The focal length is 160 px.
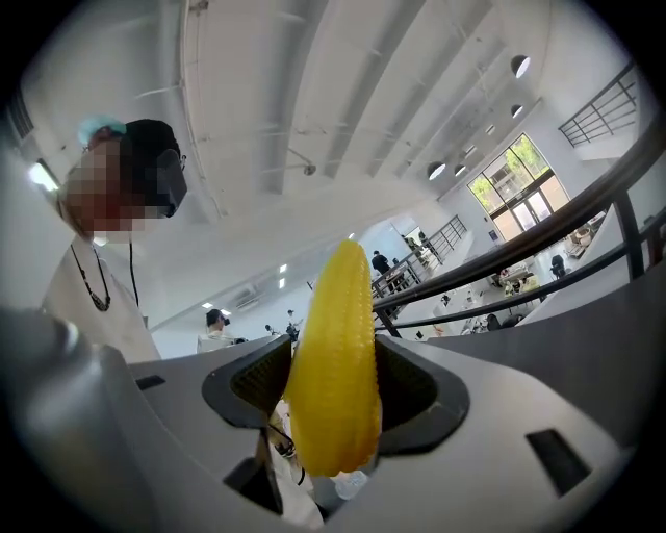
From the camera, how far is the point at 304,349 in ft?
0.25

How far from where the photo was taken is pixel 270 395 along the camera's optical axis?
0.07m

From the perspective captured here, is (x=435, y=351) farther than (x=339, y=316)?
No

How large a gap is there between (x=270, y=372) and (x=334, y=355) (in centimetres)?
3.4

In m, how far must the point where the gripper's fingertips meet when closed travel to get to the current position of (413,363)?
0.07

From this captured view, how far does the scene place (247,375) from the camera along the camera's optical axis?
5.2 centimetres

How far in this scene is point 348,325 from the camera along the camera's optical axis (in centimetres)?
8.1

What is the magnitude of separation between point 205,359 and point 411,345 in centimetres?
9.6

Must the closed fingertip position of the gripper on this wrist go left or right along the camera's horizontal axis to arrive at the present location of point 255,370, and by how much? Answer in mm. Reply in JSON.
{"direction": "left", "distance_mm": 28}

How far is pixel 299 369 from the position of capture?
7.1 centimetres

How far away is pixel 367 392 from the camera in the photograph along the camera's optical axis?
0.211ft

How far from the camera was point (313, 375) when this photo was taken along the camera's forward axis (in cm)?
6.6

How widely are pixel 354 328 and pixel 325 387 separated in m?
0.03

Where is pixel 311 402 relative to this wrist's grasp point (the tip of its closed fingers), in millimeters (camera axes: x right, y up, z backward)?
(-4, -11, 48)

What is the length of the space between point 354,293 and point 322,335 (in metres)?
0.03

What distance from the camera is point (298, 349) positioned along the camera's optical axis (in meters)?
0.08

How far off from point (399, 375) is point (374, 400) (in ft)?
0.07

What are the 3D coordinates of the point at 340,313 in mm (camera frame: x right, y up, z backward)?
(3, -28, -85)

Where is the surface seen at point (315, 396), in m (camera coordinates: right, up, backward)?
(-0.009, -0.061, -0.060)

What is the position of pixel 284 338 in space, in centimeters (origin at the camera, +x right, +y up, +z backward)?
(-2.8, -4.2, -8.2)

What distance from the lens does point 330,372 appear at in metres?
0.07

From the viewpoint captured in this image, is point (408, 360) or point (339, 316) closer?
point (408, 360)

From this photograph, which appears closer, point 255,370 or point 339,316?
point 255,370
